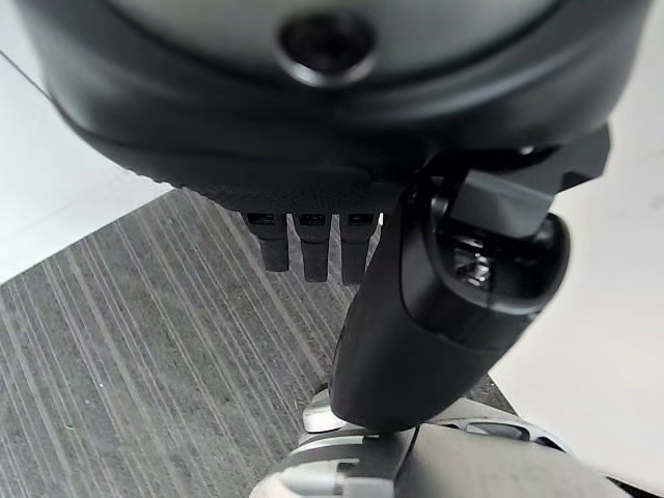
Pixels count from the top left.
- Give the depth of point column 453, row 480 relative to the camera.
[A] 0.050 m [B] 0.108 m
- B
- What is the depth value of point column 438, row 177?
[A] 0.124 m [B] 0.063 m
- B
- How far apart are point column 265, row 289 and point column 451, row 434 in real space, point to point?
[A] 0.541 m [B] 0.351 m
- A
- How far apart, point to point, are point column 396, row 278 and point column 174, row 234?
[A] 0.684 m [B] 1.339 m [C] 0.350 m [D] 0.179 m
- A
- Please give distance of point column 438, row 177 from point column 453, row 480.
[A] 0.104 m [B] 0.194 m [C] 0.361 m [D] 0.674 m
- A
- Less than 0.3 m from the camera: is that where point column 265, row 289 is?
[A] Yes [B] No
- B
